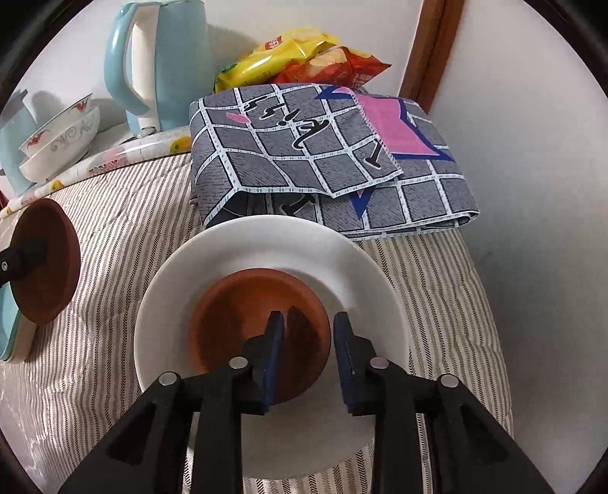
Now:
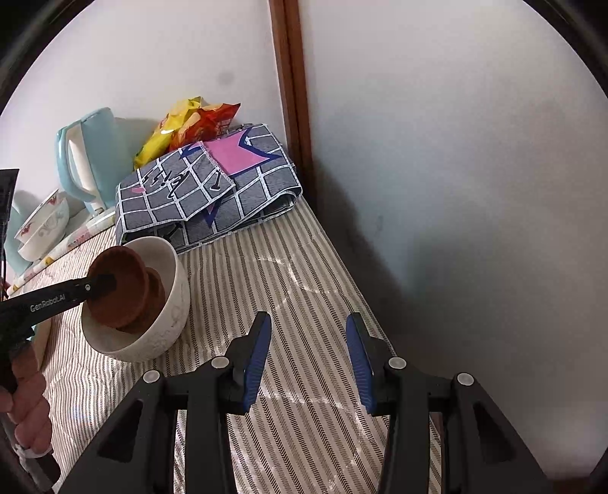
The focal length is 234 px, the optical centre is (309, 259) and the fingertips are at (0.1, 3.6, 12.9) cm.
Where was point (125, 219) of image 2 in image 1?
[233, 163]
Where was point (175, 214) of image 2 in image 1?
[313, 179]
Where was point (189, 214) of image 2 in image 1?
[336, 188]
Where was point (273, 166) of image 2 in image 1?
[449, 170]
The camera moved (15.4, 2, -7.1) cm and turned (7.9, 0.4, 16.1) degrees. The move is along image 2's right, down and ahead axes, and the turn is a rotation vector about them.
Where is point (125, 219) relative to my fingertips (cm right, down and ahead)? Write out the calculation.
Same point in image 1: (233, 163)
Lens distortion: too large to triangulate
Depth by eye ≈ 20.9 cm
Right of the camera ≈ -21.4 cm
Down from the camera ≈ -4.6 cm
From the fingertips = (right, down, depth) - fingertips = (-21.4, -4.6, 20.9) - (0.1, 3.6, 12.9) = (-21.5, -8.2, 8.0) cm
Would closing now pinch that exact spot? no
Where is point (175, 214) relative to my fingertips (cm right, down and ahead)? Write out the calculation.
Same point in image 1: (313, 179)
Lens distortion: too large to triangulate
Depth by eye ≈ 25.2 cm
Right of the camera ≈ -16.5 cm
Down from the camera ≈ -5.6 cm
From the fingertips = (right, down, depth) - fingertips = (-16.5, -5.6, 25.2) - (0.1, 3.6, 12.9) = (-16.6, -9.2, 12.3) cm
Would closing now pinch that exact spot? no
